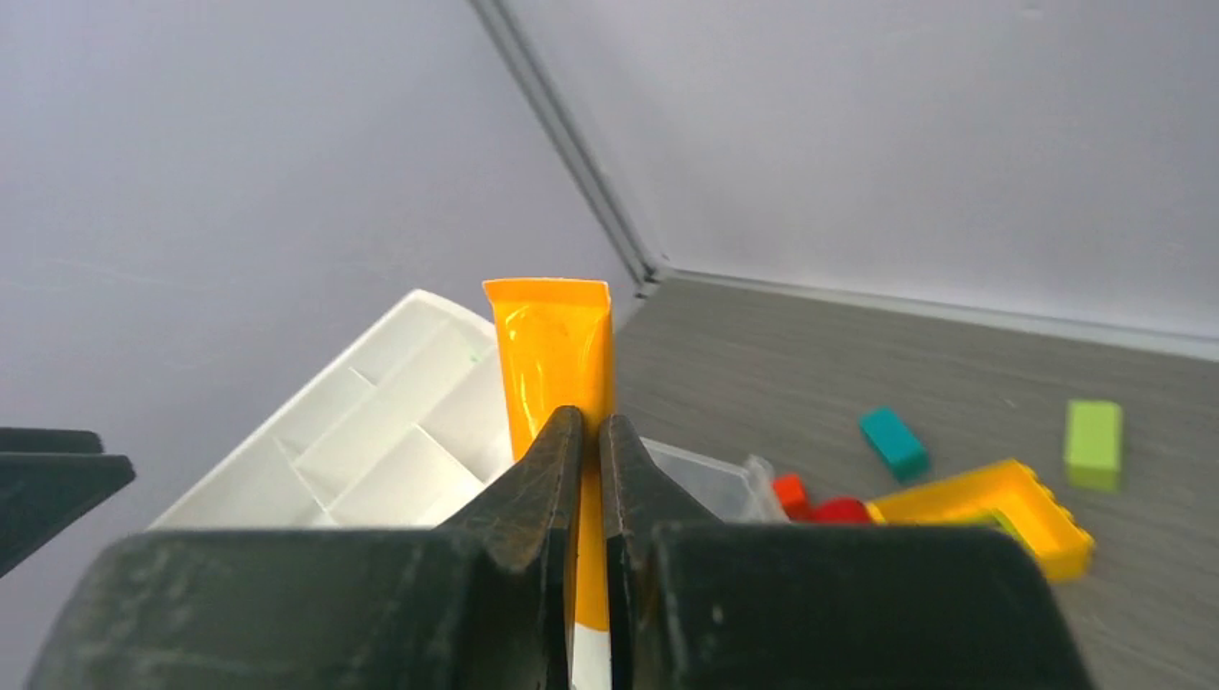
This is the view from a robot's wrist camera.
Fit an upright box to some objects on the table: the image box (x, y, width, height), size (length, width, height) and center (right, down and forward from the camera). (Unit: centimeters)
- lime green block: [1064, 400, 59, 92], [5.4, 2.7, 2.7], [30.4, 6.5, 39.0] cm

